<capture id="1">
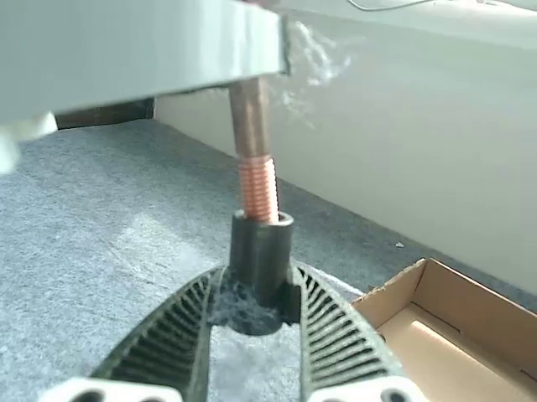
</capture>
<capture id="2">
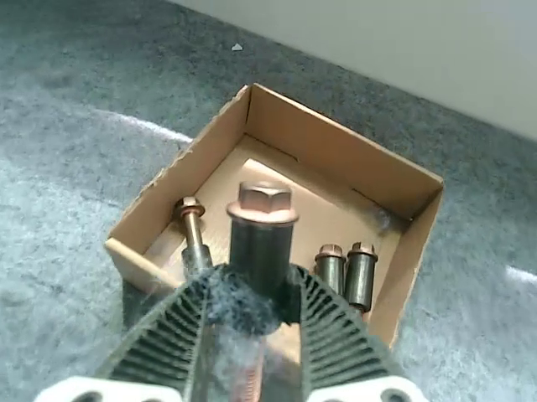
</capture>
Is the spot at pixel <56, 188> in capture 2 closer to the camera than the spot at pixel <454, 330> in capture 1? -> Yes
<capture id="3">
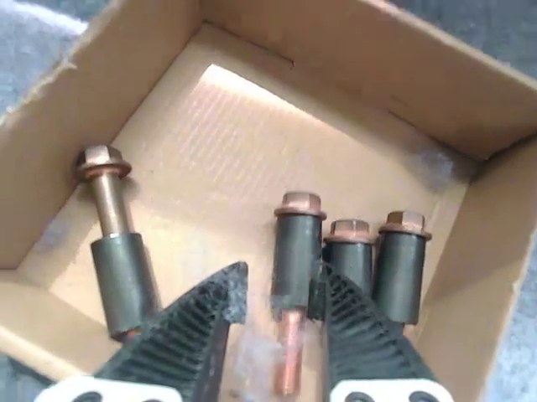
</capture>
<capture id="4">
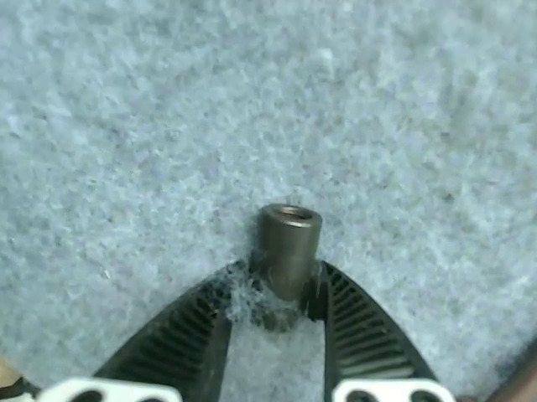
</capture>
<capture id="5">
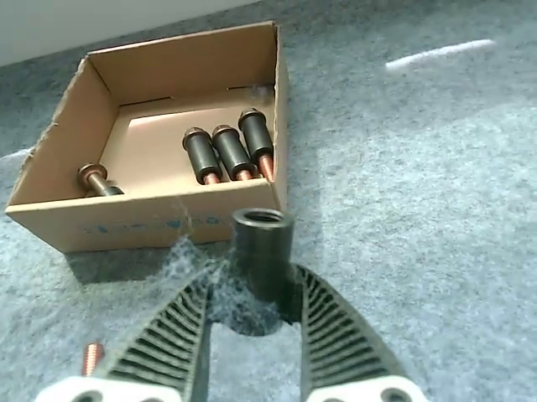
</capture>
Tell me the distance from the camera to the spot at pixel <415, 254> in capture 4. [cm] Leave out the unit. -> 11.8
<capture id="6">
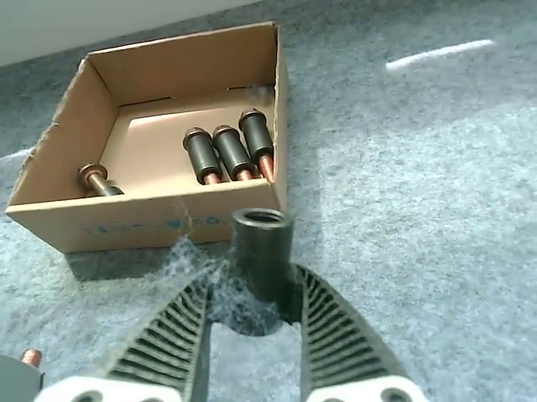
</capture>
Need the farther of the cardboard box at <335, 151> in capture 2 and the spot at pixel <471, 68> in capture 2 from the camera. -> spot at pixel <471, 68> in capture 2
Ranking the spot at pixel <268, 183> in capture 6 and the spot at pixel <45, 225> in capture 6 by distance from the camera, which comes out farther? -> spot at pixel <45, 225> in capture 6
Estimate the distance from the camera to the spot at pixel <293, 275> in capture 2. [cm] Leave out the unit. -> 11.5
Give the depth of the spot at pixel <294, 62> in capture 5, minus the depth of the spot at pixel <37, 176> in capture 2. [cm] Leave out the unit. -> 6.6
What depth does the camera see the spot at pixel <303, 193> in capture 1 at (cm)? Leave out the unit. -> 57.0
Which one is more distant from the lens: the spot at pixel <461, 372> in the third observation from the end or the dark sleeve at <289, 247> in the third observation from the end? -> spot at pixel <461, 372> in the third observation from the end
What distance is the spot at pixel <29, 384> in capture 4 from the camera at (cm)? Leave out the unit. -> 13.1
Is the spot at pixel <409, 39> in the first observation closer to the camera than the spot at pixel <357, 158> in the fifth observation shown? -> No
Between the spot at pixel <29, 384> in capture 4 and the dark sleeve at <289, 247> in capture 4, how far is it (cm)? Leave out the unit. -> 10.8
